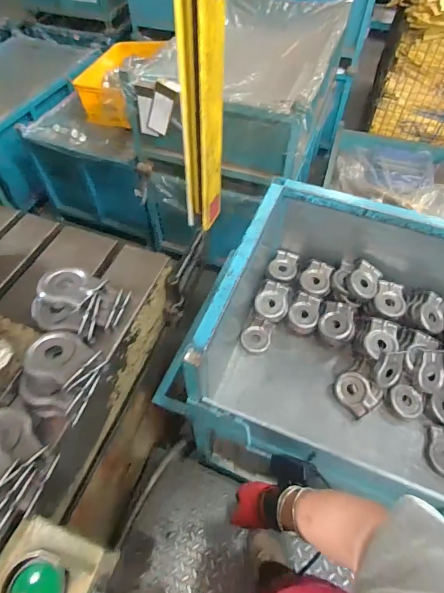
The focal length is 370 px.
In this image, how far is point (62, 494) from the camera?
675 mm

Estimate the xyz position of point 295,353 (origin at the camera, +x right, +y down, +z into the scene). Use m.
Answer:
(0.230, 0.171, 1.172)

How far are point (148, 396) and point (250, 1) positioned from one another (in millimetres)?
2077

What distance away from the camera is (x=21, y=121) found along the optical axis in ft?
6.251

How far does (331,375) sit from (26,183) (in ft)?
6.680

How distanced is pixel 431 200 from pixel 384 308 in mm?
1111

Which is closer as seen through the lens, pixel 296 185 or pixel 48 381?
pixel 48 381

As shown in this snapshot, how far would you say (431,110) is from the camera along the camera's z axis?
7.270 feet

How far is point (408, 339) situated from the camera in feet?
3.609

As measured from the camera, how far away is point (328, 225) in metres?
1.215

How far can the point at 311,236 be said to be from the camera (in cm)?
126.2

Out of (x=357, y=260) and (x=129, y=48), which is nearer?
(x=357, y=260)

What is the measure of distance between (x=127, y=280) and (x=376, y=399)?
2.438 feet

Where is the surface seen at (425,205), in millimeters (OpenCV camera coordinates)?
(1075, -489, 1911)

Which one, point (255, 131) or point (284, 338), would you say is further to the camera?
point (255, 131)

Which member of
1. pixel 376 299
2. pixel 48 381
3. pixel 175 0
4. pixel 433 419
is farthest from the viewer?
pixel 376 299

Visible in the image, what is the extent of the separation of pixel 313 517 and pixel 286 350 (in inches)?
28.78

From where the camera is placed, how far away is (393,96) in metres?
2.238

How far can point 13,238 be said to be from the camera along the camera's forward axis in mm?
863

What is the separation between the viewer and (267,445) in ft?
2.942

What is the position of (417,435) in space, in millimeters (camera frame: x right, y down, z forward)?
(515, 359, 1008)

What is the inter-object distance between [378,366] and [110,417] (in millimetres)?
719

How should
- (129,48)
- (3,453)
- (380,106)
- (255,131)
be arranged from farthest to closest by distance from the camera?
(380,106)
(129,48)
(255,131)
(3,453)
